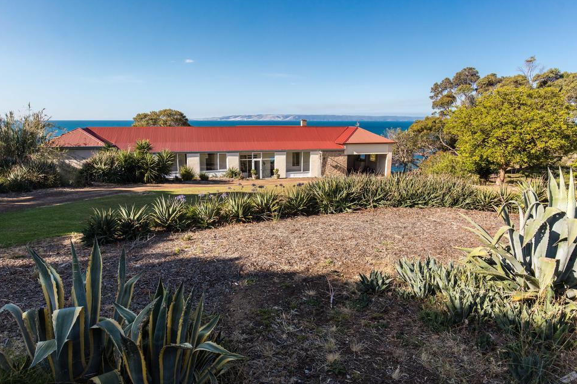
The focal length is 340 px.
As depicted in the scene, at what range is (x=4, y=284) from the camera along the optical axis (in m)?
4.69

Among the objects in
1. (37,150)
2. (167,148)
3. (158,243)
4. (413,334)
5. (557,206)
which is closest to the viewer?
(413,334)

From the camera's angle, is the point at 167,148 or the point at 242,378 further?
the point at 167,148

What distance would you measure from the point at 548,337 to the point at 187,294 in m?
3.91

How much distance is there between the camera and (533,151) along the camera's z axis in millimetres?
17332

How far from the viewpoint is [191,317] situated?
2.71 m

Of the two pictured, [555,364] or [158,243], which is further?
[158,243]

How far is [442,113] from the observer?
41684mm

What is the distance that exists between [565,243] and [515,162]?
56.0 feet

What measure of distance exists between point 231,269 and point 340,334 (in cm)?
222

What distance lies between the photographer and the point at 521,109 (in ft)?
60.0

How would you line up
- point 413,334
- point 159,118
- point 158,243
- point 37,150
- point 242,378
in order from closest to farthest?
1. point 242,378
2. point 413,334
3. point 158,243
4. point 37,150
5. point 159,118

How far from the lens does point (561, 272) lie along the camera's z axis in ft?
12.4

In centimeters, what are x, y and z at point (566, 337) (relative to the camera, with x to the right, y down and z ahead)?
(274, 143, 334)

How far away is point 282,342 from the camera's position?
11.2 feet

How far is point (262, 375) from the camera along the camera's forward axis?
2.95 metres

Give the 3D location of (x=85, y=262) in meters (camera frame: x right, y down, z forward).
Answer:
(-3.26, 1.14, 5.63)

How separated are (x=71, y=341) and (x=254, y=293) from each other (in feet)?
8.44

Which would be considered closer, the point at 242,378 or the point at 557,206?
the point at 242,378

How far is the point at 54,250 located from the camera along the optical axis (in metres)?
6.55

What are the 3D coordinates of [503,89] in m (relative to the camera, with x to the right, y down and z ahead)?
(13.05, -6.26, 20.55)

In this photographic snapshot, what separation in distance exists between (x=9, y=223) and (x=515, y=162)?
21615 millimetres

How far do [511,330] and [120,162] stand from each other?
21638 mm
